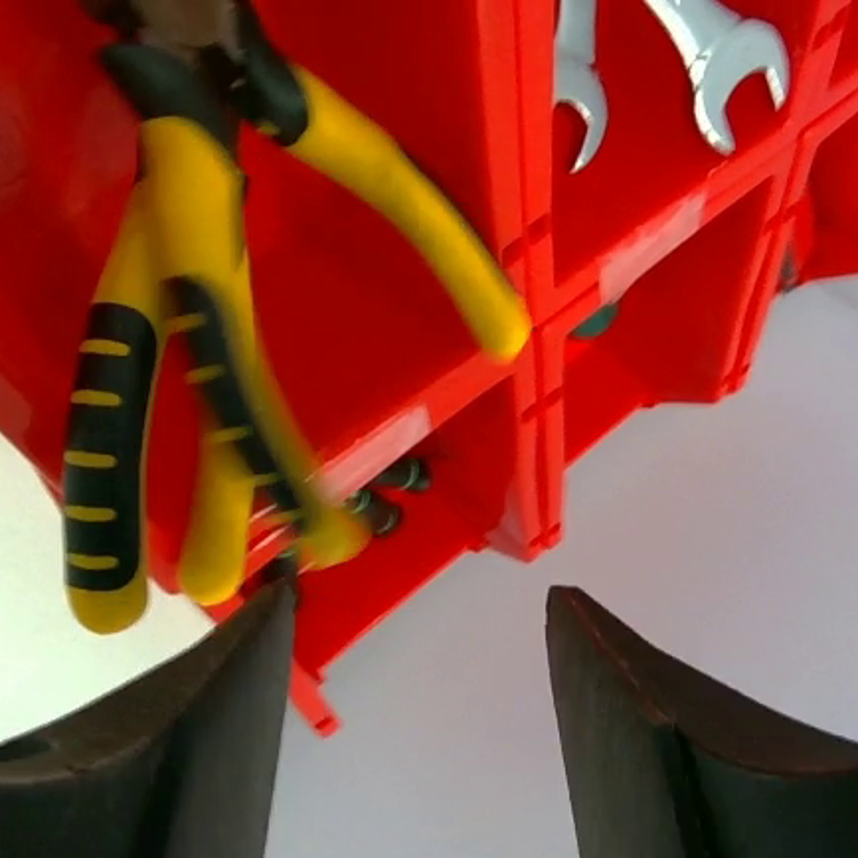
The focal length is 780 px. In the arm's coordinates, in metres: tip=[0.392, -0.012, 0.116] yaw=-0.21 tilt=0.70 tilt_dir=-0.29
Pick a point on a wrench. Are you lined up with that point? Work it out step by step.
Wrench: pixel (724, 48)
Spot straight below the gripper: (118, 289)
Error right in the image ≈ 0.166 m
Error up in the image ≈ 0.037 m
Image right, in the arm's axes = (cos(yaw), sin(yaw)) = (cos(-0.21), sin(-0.21)) = (0.978, -0.208)
Image up, in the arm's axes = (-sin(yaw), cos(yaw)) = (0.208, 0.978)
Move = error right · image right + error up · image up = 0.166 · (0.978, -0.208) + 0.037 · (0.208, 0.978) = (0.170, 0.002) m
New position = tip + move = (0.392, -0.012) + (0.170, 0.002) = (0.562, -0.010) m
Length of the move = √(0.170² + 0.002²) = 0.170 m
Lined up (within 0.02 m)? 0.170 ≥ 0.02, so no
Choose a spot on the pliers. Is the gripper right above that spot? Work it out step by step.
Pliers: pixel (202, 70)
Spot straight below the gripper: (118, 289)
Error right in the image ≈ 0.012 m
Error up in the image ≈ 0.073 m
Image right, in the arm's axes = (cos(yaw), sin(yaw)) = (cos(-0.21), sin(-0.21)) = (0.978, -0.208)
Image up, in the arm's axes = (-sin(yaw), cos(yaw)) = (0.208, 0.978)
Move = error right · image right + error up · image up = 0.012 · (0.978, -0.208) + 0.073 · (0.208, 0.978) = (0.027, 0.069) m
New position = tip + move = (0.392, -0.012) + (0.027, 0.069) = (0.419, 0.057) m
Length of the move = √(0.027² + 0.069²) = 0.074 m
Lined up (within 0.02 m)? 0.074 ≥ 0.02, so no
